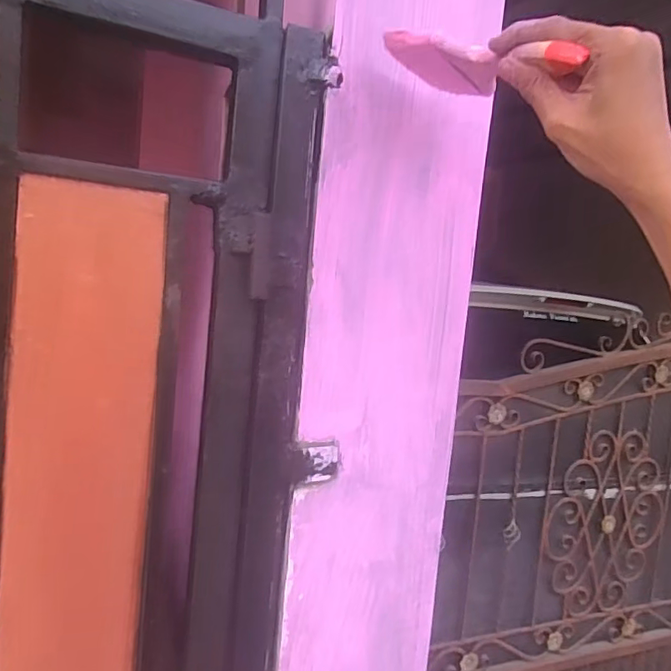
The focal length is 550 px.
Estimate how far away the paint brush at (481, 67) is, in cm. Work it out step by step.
Opposite edges: (383, 44), (590, 57)
True size across the line of sight ≈ 14.6 cm
Apparent size = √((590 - 383)² + (57 - 44)²) = 207 px
Distance from the camera = focal length × true size / apparent size = 550 × 14.6 / 207 = 38.8 cm
